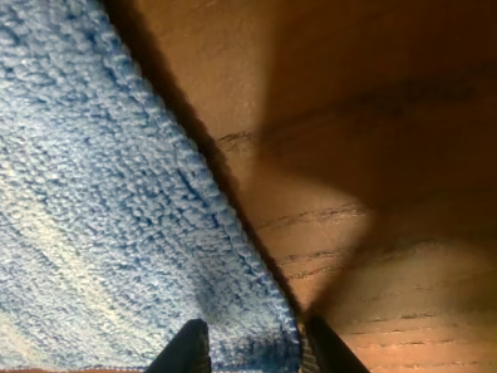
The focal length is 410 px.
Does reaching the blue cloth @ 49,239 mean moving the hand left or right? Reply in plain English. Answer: To line up with the blue cloth @ 49,239, the gripper must shift left.
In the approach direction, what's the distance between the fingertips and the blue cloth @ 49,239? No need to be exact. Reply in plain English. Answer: Measured along the approach axis, the fingertips are short of the blue cloth @ 49,239 by 0.01 m.
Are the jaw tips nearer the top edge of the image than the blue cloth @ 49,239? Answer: No.
